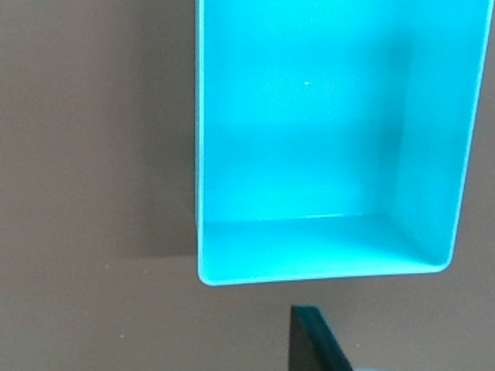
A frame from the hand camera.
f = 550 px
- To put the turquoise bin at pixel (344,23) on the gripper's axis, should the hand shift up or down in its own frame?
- up
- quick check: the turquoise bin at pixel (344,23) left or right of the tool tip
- right
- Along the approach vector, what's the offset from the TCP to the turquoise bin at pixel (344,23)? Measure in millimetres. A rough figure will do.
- 392 mm
